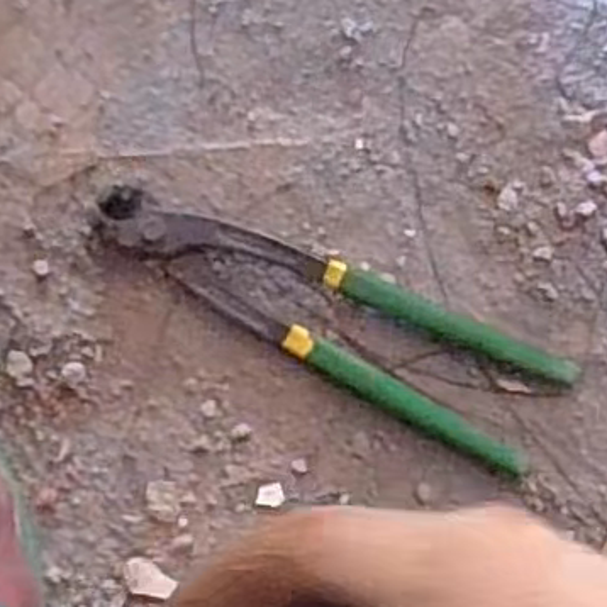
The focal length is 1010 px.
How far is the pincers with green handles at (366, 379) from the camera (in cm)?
45.2
